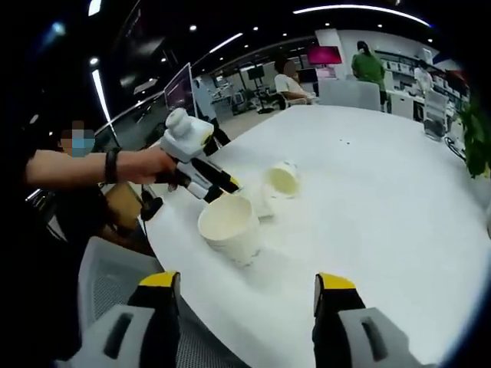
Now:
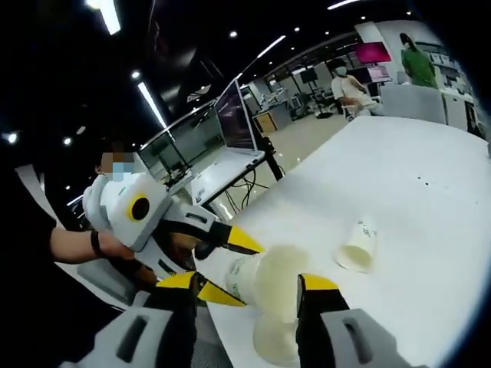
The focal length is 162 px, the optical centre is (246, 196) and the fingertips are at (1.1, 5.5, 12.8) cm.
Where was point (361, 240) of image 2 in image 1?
[283, 166]
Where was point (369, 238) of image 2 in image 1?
[290, 167]
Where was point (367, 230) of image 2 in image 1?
[288, 162]
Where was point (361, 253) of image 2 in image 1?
[285, 175]
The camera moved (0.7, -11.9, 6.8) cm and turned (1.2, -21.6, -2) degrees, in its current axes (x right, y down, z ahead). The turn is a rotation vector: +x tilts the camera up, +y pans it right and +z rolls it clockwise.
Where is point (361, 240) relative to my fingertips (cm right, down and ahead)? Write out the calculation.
Same point in image 1: (283, 166)
Lens distortion: too large to triangulate
Estimated depth ≈ 20.1 cm
Right of the camera ≈ 18.3 cm
Down from the camera ≈ 6.9 cm
Offset = (right, down, depth) - fingertips = (18.3, 6.9, 20.1) - (1.1, 5.5, 12.8) = (17.2, 1.4, 7.3) cm
Between the fingers? no
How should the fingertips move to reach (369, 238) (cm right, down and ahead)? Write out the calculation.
Same point in image 1: (290, 167)
Lens distortion: too large to triangulate
Estimated depth ≈ 20.2 cm
Right of the camera ≈ 20.2 cm
Down from the camera ≈ 6.8 cm
Offset = (right, down, depth) - fingertips = (20.2, 6.8, 20.2) - (1.1, 5.5, 12.8) = (19.1, 1.3, 7.4) cm
Between the fingers? no
